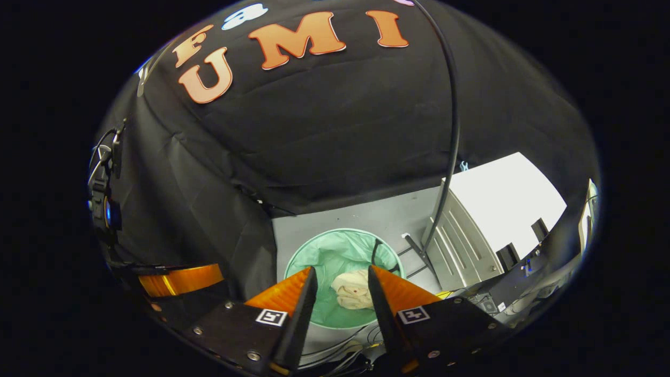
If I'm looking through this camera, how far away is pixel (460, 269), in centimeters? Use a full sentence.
Pixel (460, 269) lies at roughly 47.0 cm from the camera.

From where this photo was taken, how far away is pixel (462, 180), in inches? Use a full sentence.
Pixel (462, 180) has a depth from the camera of 17.9 in.

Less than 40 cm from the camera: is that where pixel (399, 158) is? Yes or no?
No

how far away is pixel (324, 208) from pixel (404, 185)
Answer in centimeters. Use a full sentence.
Between pixel (404, 185) and pixel (324, 208), the distance is 56.9 cm.

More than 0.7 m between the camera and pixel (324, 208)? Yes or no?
Yes

